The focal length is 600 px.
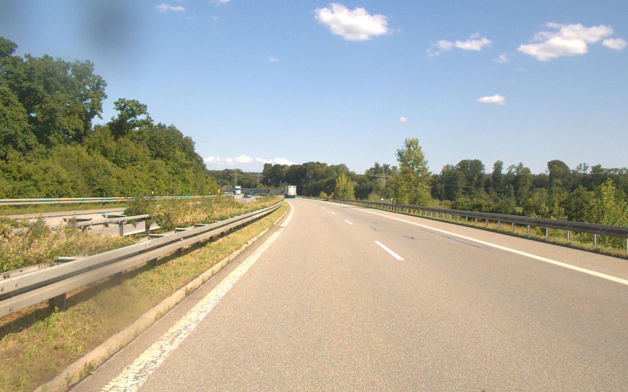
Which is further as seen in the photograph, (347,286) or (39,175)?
(39,175)

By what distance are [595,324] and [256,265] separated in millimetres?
7305

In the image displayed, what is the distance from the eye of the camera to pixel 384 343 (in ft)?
20.4

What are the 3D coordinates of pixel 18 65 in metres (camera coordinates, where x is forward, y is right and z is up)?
(75.49, -36.72, 15.47)

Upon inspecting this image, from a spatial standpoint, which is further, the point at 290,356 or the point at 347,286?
the point at 347,286

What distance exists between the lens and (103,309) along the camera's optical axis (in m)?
6.91

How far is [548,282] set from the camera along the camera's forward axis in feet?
34.8

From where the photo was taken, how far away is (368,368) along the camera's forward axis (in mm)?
5313

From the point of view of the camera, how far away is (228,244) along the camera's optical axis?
1542cm

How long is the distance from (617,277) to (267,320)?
748 cm

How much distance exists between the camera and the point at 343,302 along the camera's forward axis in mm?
8505

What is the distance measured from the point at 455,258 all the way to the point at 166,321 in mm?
9097

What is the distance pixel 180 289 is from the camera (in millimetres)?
8998

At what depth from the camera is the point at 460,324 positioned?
23.3ft

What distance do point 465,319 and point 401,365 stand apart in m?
2.14

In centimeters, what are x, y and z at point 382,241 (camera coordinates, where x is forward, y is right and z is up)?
(1991, 227, -142)

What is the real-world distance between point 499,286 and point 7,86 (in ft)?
248

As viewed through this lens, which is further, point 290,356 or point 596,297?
point 596,297

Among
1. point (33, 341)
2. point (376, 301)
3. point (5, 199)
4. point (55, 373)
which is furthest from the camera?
point (5, 199)

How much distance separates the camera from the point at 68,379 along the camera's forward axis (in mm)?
4815

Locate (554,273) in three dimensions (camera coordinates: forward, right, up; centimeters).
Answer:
(1181, 476, -147)

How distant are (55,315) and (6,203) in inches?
1101

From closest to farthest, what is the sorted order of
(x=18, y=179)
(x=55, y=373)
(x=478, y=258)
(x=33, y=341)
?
(x=55, y=373) < (x=33, y=341) < (x=478, y=258) < (x=18, y=179)
